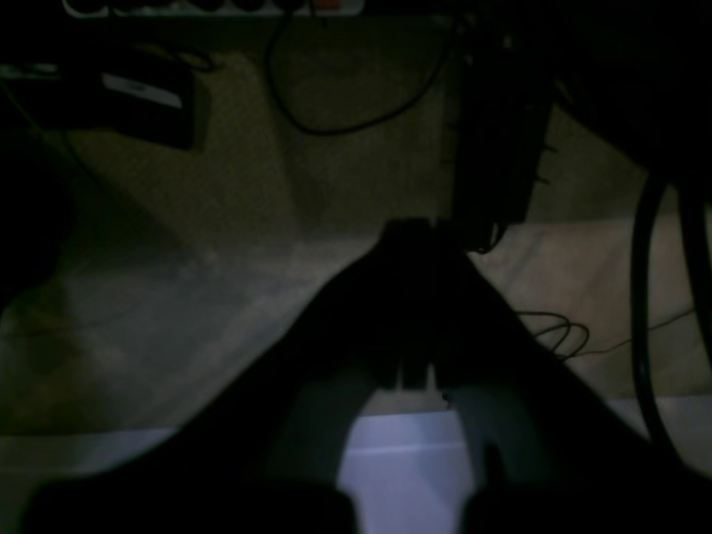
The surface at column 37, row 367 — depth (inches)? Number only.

34.6

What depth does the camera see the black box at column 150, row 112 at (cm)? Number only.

51.9

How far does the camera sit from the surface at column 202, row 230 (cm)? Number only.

65.1

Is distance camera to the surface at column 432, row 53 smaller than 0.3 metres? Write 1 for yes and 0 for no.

0

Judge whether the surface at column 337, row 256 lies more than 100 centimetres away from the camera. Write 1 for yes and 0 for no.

0

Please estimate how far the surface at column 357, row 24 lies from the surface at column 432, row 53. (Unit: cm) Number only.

9.0

